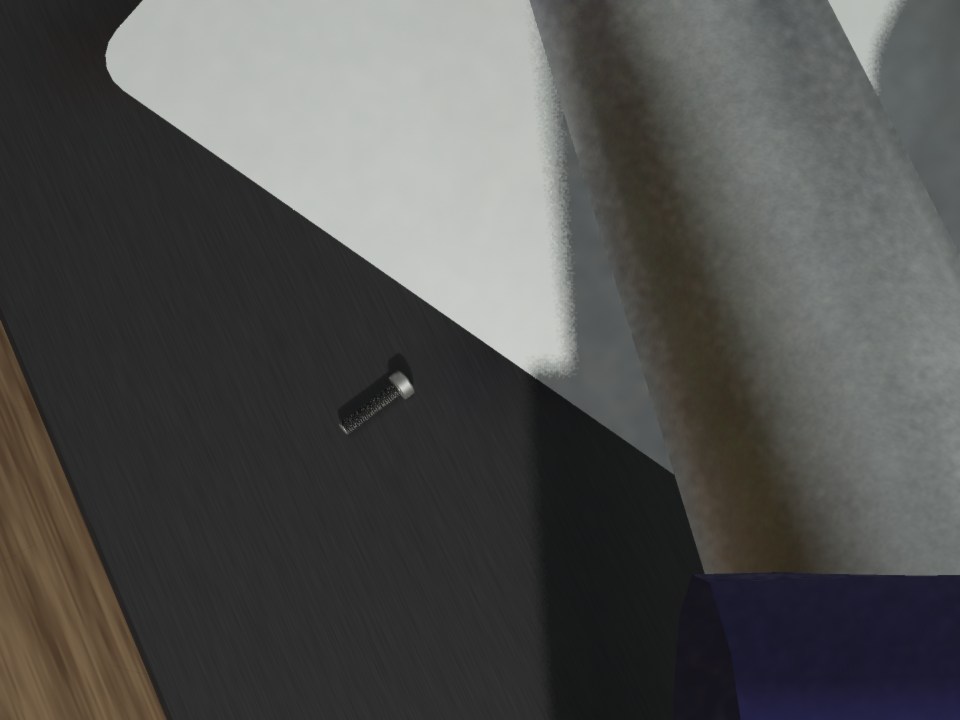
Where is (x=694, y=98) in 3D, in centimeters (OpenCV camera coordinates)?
(3.8, -4.6, 29.7)

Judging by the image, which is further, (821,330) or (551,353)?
(551,353)

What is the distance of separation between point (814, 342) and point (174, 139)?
387 mm

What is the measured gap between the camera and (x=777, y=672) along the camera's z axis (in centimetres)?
20.2

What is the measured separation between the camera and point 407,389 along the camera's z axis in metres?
0.563

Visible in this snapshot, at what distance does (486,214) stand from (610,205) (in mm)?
284

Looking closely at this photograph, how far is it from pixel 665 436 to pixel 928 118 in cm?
36.2

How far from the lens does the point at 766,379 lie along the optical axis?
255mm

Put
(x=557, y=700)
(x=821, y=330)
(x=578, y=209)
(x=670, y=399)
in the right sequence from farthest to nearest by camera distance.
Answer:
(x=578, y=209), (x=557, y=700), (x=670, y=399), (x=821, y=330)

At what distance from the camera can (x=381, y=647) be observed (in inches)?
21.47

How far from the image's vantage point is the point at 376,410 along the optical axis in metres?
0.564

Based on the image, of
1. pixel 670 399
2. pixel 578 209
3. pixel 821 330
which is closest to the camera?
pixel 821 330

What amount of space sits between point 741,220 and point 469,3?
35.9 centimetres

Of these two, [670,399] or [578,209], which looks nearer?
[670,399]

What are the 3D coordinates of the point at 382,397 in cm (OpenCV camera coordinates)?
(-3.3, 1.3, 56.3)

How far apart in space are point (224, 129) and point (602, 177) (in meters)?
0.312

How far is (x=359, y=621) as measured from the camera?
0.548 metres

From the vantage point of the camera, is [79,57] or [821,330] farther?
[79,57]

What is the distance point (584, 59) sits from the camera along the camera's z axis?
32.7cm

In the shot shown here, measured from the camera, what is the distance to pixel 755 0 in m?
0.311

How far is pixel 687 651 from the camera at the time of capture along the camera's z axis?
0.798 feet

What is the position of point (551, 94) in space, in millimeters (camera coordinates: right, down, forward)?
(26, -96, 604)

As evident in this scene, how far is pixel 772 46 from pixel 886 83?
32.1 centimetres
